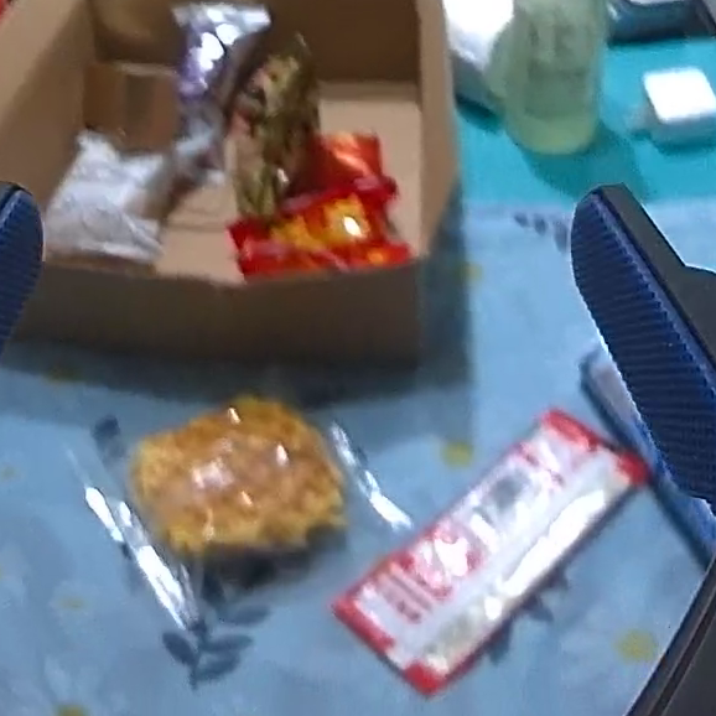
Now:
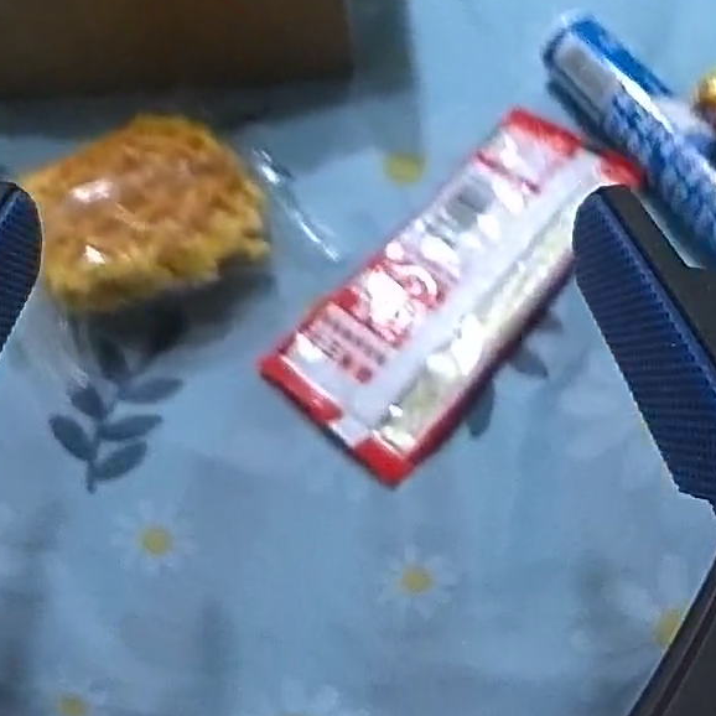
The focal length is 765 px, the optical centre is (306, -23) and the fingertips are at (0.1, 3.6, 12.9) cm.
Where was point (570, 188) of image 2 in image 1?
[589, 480]
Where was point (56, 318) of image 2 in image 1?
[173, 563]
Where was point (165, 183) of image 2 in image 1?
[265, 466]
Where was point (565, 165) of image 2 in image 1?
[587, 461]
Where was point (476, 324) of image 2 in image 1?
[503, 583]
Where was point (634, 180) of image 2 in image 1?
[640, 475]
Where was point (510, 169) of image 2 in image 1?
[543, 463]
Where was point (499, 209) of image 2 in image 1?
[531, 496]
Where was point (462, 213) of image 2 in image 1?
[502, 498]
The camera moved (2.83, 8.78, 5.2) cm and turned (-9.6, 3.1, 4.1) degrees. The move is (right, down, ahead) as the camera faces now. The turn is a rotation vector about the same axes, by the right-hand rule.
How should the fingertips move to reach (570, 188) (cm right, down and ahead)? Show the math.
Match in image 1: (589, 480)
Lens distortion: too large to triangulate
Estimated depth ≈ 24.6 cm
Right of the camera ≈ 9.1 cm
Down from the camera ≈ 7.3 cm
Offset = (right, down, depth) − fingertips = (9.1, 7.3, 24.6) − (0.1, 3.6, 12.9) = (9.0, 3.7, 11.7) cm
Would closing now pinch that exact spot? no
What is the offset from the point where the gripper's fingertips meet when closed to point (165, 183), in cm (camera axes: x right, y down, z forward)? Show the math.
Match in image 1: (265, 466)
Lens distortion: too large to triangulate
Estimated depth ≈ 24.7 cm
Right of the camera ≈ -4.7 cm
Down from the camera ≈ 6.9 cm
Offset = (right, down, depth) − fingertips = (-4.7, 6.9, 24.7) − (0.1, 3.6, 12.9) = (-4.8, 3.3, 11.8) cm
Would closing now pinch that exact spot? no
